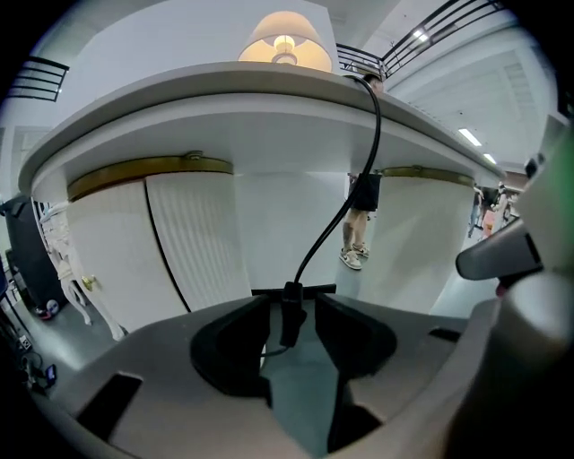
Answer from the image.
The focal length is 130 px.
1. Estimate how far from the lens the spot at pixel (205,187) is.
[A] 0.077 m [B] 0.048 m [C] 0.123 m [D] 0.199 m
D
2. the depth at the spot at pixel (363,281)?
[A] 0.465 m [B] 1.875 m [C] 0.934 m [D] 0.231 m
A
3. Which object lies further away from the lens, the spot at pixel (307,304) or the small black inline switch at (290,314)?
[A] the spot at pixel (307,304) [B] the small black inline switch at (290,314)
A
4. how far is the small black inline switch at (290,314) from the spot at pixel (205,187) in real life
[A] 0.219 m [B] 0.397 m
A
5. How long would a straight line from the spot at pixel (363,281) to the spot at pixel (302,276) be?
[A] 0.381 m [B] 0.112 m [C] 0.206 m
A
